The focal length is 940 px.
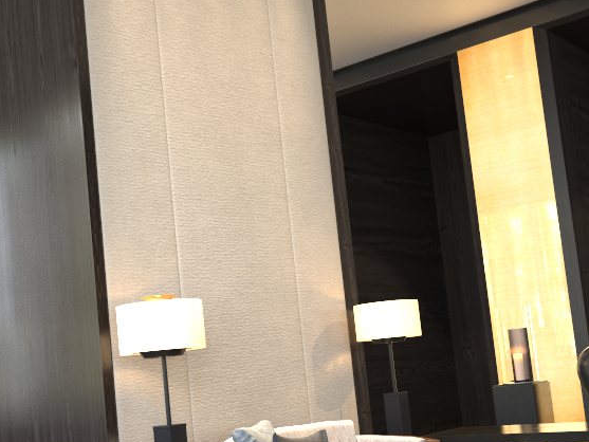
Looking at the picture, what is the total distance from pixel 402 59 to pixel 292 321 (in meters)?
5.95

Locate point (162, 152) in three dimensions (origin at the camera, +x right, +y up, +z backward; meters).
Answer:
(-0.66, 0.34, -4.66)

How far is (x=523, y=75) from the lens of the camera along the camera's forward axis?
9.72m

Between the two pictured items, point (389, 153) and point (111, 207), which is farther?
point (389, 153)

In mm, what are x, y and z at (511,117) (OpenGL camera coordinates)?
(2197, 1042, -9764)

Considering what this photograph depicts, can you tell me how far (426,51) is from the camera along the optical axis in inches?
410

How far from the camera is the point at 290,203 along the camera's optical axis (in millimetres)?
5452

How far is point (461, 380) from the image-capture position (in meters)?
13.1

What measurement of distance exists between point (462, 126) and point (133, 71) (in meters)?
6.08

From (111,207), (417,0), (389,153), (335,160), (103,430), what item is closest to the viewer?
(103,430)

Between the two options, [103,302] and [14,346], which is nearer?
[103,302]

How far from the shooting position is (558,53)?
985 centimetres

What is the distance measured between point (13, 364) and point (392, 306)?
6.98 ft

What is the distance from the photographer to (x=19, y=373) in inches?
174

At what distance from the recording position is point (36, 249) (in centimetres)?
439

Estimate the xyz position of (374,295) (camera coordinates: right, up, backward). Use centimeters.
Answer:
(100, -94, -1180)

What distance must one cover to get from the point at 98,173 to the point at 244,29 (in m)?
1.54

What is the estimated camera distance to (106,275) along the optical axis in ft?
13.9

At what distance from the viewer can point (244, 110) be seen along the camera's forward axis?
5.26 meters

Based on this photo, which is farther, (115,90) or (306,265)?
(306,265)

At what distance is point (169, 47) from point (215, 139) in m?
0.53

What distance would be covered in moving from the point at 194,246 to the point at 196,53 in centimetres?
106

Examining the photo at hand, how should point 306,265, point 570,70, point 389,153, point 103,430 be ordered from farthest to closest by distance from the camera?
point 389,153
point 570,70
point 306,265
point 103,430
